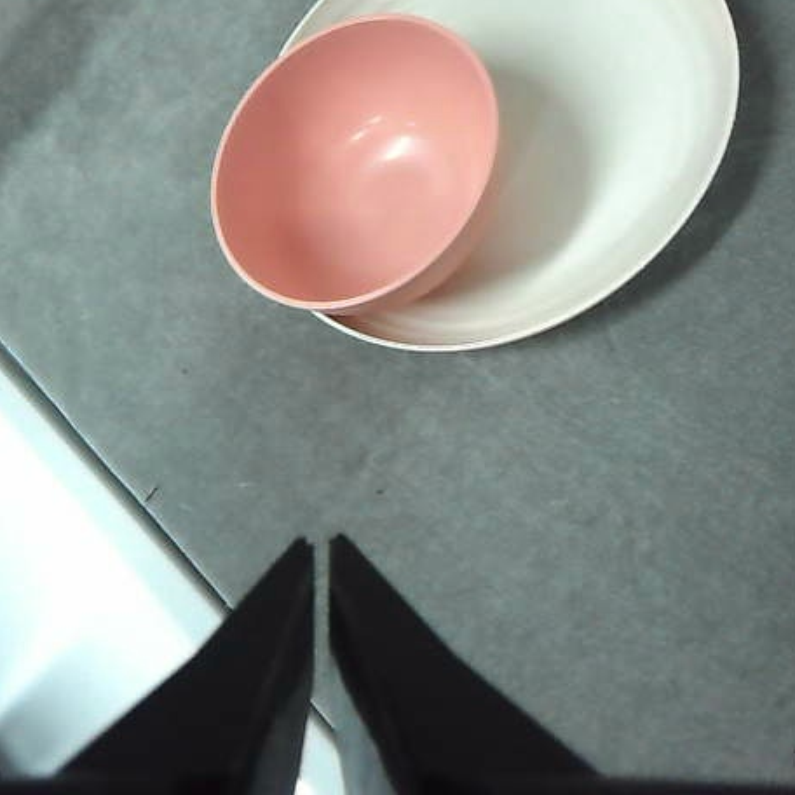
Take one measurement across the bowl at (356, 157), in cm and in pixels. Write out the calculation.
Actual size ≈ 12.1 cm
Opposite edges: (331, 313), (375, 17)
Size in pixels = √((375 − 331)² + (313 − 17)²) = 299 px
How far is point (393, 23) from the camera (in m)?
0.31
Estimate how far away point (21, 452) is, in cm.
41.0
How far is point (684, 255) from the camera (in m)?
0.30
